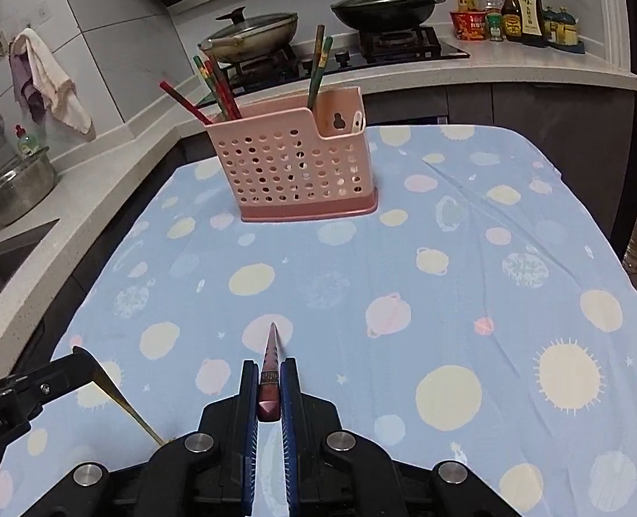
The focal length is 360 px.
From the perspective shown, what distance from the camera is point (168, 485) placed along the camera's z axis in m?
0.056

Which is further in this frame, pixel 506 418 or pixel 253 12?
pixel 253 12

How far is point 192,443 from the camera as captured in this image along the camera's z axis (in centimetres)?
7.1

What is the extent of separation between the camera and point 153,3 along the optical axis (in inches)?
38.12

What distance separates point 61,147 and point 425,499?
3.910 ft

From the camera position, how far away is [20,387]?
0.359 feet

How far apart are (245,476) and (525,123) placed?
0.980m

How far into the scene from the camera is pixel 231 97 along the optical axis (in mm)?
424

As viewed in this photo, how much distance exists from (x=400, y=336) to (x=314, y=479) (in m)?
0.237

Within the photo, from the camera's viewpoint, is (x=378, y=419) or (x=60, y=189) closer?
(x=378, y=419)

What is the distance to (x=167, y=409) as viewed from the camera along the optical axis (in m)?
0.278

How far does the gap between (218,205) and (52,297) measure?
29.2 cm

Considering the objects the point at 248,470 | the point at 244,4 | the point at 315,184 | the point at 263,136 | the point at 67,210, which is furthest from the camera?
the point at 244,4

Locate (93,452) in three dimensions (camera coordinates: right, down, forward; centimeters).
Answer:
(-20.2, 17.9, 24.8)

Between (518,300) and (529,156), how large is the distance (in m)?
0.304

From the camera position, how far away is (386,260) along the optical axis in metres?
0.366

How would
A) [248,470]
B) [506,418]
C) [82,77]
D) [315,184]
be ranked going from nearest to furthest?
1. [248,470]
2. [506,418]
3. [315,184]
4. [82,77]

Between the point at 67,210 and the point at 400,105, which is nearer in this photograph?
the point at 67,210

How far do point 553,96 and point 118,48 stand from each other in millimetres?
1177

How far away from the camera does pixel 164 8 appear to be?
40.99 inches

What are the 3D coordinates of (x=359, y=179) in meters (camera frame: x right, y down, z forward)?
(0.050, -0.094, 0.419)

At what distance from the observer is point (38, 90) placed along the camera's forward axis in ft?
2.193

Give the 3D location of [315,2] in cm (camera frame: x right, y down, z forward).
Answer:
(2.5, -93.9, 107.4)
